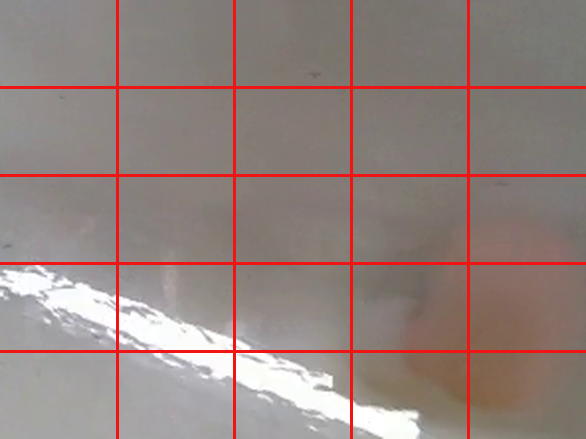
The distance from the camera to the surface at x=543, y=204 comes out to 91 mm.
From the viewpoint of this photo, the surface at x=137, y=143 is 97 mm away.
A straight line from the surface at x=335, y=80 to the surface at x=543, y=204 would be 26 mm long.
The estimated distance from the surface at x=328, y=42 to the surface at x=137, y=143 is 27 mm.
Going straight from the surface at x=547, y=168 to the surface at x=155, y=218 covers 47 mm.
